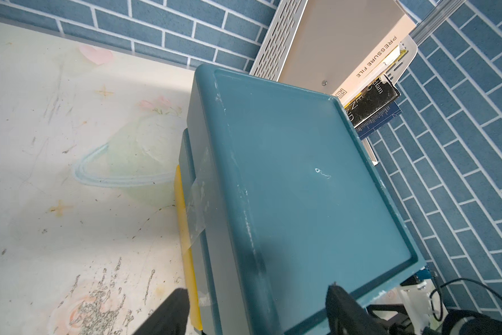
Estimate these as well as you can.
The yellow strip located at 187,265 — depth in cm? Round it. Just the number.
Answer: 26
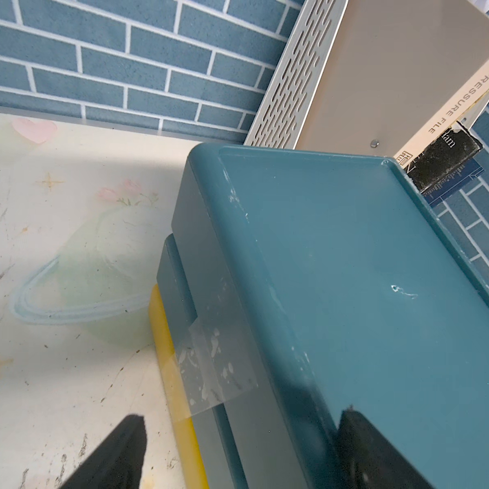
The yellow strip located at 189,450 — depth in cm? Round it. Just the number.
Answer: 24
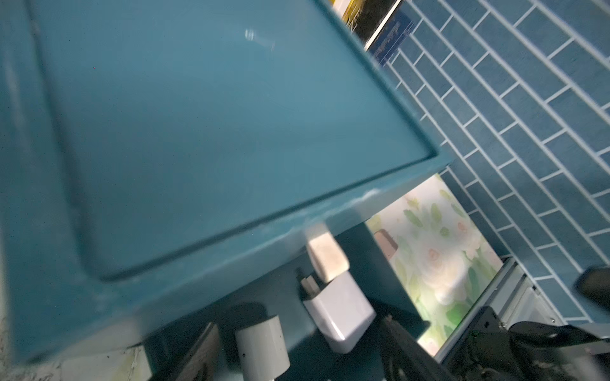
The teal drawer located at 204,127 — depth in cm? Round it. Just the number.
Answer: 8
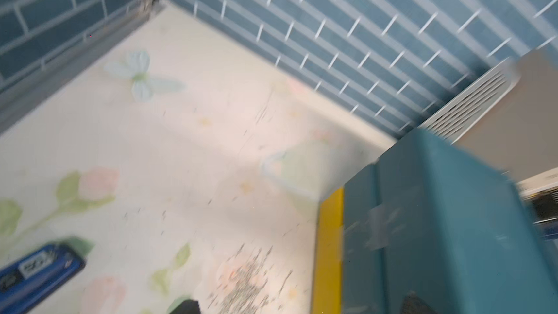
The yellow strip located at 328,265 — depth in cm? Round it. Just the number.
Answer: 32
